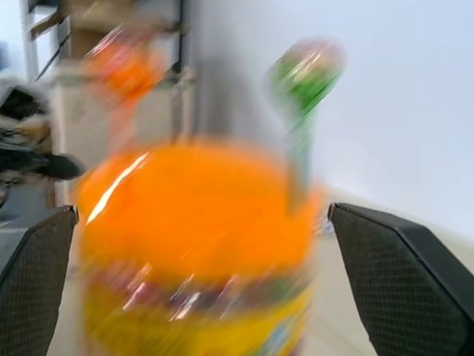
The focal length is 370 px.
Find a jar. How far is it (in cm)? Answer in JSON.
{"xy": [183, 339], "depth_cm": 16.2}
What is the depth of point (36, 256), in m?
0.07
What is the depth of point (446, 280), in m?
0.06
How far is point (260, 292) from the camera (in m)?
0.16
